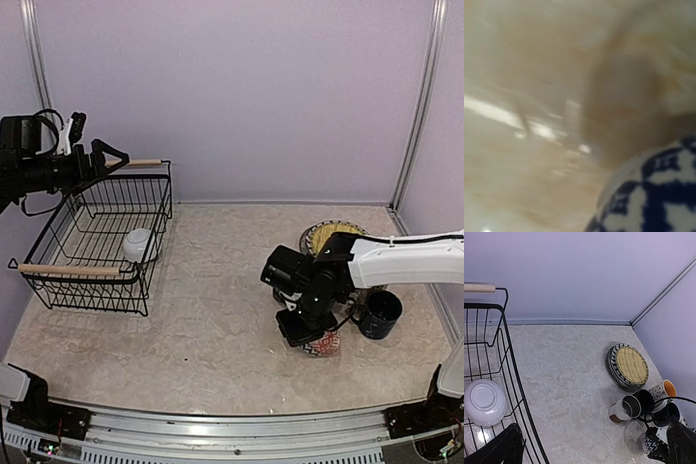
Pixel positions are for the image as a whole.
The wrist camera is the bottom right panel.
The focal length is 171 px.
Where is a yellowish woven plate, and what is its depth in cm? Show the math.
Position in the image: (629, 365)
Opposite edges: (619, 349), (645, 382)
Size in the image = √((645 - 619)² + (382 - 349)²) = 42 px
Actual size ≈ 17.4 cm
Distance from the camera = focal length × actual size / size in the image = 171 × 17.4 / 42 = 70.8 cm
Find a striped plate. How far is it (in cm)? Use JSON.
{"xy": [613, 362], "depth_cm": 66.4}
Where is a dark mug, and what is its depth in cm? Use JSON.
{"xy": [646, 400], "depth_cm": 57.6}
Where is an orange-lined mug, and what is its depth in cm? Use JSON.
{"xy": [664, 389], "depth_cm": 58.6}
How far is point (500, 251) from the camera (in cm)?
32.0
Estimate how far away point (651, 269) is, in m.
0.648
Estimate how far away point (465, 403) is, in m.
0.277
